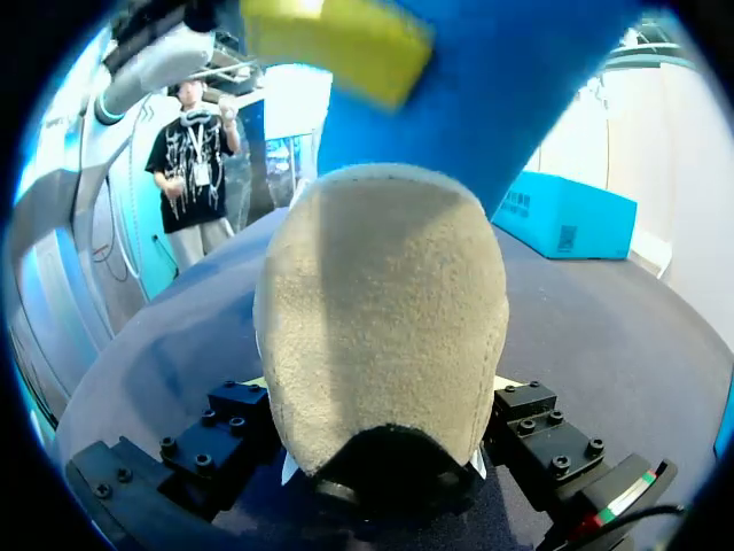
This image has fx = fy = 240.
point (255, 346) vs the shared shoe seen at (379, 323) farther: Point (255, 346).
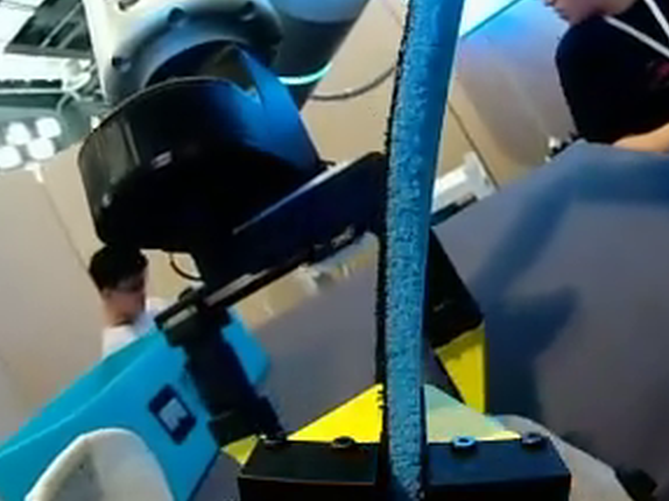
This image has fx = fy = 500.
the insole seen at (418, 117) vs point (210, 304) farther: Point (210, 304).
